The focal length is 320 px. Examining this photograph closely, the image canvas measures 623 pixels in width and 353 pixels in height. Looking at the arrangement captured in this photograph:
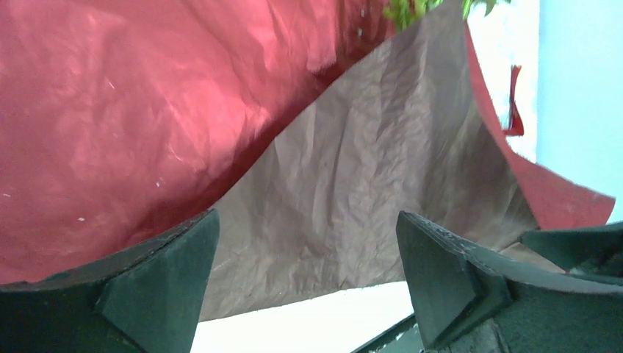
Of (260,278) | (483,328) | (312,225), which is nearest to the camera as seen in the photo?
(483,328)

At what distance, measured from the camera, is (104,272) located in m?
0.077

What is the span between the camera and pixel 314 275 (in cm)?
25.9

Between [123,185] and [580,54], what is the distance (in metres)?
0.847

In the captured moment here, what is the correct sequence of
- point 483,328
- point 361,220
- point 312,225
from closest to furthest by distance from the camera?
point 483,328, point 312,225, point 361,220

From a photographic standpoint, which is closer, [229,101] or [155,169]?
[155,169]

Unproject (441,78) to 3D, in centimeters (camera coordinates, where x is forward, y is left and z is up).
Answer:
(27.4, -11.2, 8.9)

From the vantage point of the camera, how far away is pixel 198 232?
0.401 feet

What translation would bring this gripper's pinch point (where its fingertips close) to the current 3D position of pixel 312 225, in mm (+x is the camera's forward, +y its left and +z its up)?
(104, -2, -18)

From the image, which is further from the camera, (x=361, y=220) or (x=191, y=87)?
(x=361, y=220)

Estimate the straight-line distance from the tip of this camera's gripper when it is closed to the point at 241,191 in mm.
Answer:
75

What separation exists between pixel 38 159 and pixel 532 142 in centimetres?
79.0

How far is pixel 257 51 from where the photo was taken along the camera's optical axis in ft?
0.709

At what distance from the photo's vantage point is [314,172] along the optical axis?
248 millimetres

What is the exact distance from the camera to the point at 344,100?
23.9cm

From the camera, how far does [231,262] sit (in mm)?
209

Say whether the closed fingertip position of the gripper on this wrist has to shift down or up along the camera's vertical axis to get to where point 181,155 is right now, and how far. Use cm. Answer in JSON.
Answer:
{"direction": "up", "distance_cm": 3.3}

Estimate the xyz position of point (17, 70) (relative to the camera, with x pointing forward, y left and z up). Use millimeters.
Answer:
(138, 131, 48)

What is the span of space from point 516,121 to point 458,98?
0.357 metres

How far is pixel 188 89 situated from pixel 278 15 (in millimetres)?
91

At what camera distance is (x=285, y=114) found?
9.03 inches

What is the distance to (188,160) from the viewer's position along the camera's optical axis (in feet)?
0.613

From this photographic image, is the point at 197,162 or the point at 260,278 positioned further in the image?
the point at 260,278

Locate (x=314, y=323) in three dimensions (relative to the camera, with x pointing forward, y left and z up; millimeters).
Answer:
(263, -1, -120)

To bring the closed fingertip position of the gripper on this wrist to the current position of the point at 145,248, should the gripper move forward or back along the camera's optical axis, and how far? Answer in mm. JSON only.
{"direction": "back", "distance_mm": 52}

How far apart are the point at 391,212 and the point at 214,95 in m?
0.186

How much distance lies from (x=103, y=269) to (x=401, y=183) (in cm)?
25.1
